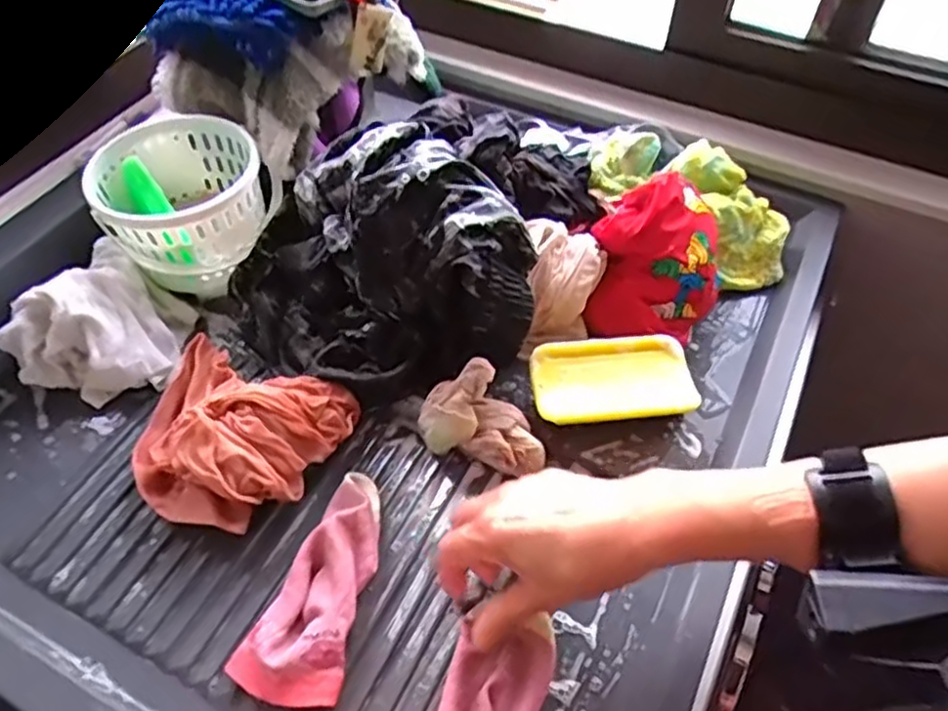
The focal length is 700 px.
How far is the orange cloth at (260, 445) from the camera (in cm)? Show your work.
Edges: (308, 375), (228, 532)
Physical size ~ 12.6 cm
Apparent size = sqrt((308 - 228)**2 + (532 - 375)**2) = 176 px
Depth = focal length * physical size / apparent size = 700 * 12.6 / 176 = 50.1 cm
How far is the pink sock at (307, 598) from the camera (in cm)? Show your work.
Edges: (376, 487), (246, 693)
Physical size ~ 15.7 cm
Apparent size = sqrt((376 - 246)**2 + (693 - 487)**2) = 244 px
Depth = focal length * physical size / apparent size = 700 * 15.7 / 244 = 45.0 cm
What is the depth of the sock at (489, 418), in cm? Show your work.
Edges: (468, 361), (538, 471)
Physical size ~ 9.2 cm
Apparent size = sqrt((538 - 468)**2 + (471 - 361)**2) = 130 px
Depth = focal length * physical size / apparent size = 700 * 9.2 / 130 = 49.5 cm
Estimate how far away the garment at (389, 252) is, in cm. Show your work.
Edges: (504, 111), (334, 382)
Physical size ~ 25.4 cm
Apparent size = sqrt((504 - 334)**2 + (382 - 111)**2) = 320 px
Depth = focal length * physical size / apparent size = 700 * 25.4 / 320 = 55.6 cm
